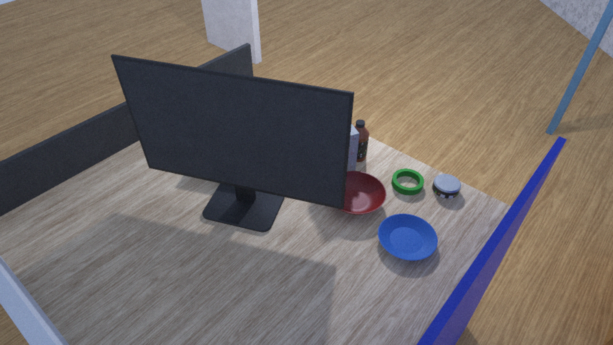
[request] Who is nearer to the camera, the monitor at (x=241, y=136) or the bowl at (x=362, y=193)?
Options: the bowl | the monitor
[reply] the monitor
[request] I need to know which is nearer the camera, pixel (x=267, y=107) or pixel (x=70, y=148).
Options: pixel (x=267, y=107) | pixel (x=70, y=148)
[reply] pixel (x=267, y=107)
[request] I want the one farther from the camera, pixel (x=358, y=324) or the can at (x=446, y=186).
Options: the can at (x=446, y=186) | pixel (x=358, y=324)
[reply] the can at (x=446, y=186)
[request] Would you say pixel (x=499, y=312) is behind pixel (x=497, y=202), depth-wise, from the camera's view?
Options: No | Yes
[reply] Yes
[request] Depth of pixel (x=16, y=227) from the viewer?
Options: 4.1 feet | 12.4 feet | 7.1 feet | 2.4 feet
[reply] 4.1 feet
[request] What's the camera depth reading for pixel (x=161, y=148)?
Options: 7.6 feet | 4.1 feet | 14.3 feet
[reply] 4.1 feet
